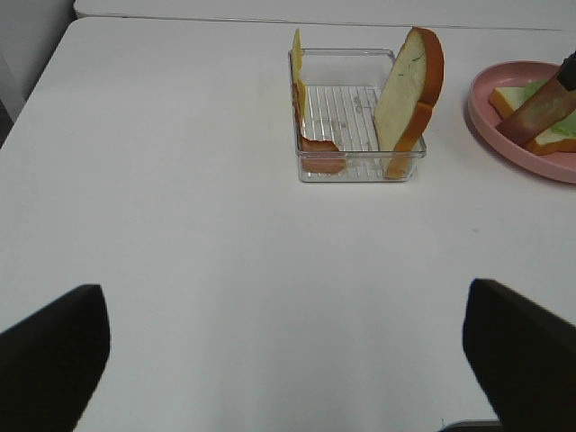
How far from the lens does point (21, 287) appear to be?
37.9 cm

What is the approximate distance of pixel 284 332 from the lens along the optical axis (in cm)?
36.5

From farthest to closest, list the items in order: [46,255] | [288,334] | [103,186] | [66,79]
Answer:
[66,79]
[103,186]
[46,255]
[288,334]

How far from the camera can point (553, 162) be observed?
51.0 cm

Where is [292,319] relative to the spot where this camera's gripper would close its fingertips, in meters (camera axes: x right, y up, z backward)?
(0.005, -0.071, -0.252)

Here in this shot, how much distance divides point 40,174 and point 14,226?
68 mm

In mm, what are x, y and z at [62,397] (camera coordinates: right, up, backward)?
(-49, -44, -98)

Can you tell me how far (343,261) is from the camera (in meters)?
0.414

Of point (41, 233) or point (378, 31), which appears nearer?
point (41, 233)

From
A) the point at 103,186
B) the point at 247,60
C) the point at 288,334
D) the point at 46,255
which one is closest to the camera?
the point at 288,334

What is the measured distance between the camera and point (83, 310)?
106 millimetres

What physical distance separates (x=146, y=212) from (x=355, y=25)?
0.456 m

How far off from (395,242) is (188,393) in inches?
9.00

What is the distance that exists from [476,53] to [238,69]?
1.160 ft

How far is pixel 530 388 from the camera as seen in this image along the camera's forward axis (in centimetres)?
9.4

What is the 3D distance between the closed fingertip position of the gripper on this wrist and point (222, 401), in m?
0.243

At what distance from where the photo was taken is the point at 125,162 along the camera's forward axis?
0.481 metres

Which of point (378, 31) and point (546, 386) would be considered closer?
point (546, 386)

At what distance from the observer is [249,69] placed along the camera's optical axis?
607mm

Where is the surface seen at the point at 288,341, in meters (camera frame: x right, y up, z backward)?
(0.002, -0.118, -0.360)

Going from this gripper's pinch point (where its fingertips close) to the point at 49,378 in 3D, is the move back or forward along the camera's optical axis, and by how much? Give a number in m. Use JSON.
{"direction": "back", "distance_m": 0.028}

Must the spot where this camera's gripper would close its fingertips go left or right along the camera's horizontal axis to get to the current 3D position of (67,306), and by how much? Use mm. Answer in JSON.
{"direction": "left", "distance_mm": 49}

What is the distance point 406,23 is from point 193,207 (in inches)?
18.92

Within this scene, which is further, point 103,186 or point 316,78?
point 316,78

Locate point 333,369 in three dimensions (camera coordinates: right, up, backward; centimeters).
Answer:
(3.7, -13.5, -34.7)

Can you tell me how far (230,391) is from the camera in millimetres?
333

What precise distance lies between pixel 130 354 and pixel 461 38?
0.636 meters
